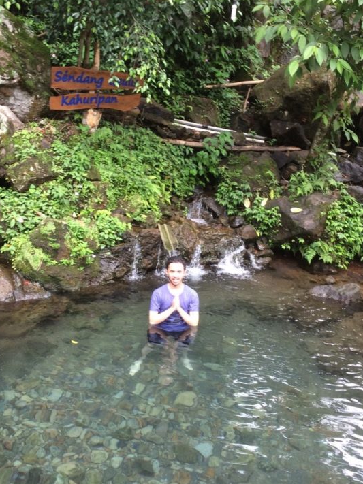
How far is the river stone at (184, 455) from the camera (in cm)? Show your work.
Endpoints: (174, 455), (199, 455)
True span ≈ 24.6 cm
Span in pixels = 199 - 174 = 25 px
Focal length ≈ 450 px
Depth = focal length × true span / span in pixels = 450 × 24.6 / 25 = 442.8 cm
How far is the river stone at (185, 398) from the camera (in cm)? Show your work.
Endpoints: (175, 399), (196, 399)
True span ≈ 24.4 cm
Span in pixels = 196 - 175 = 21 px
Depth = focal length × true span / span in pixels = 450 × 24.4 / 21 = 522.9 cm
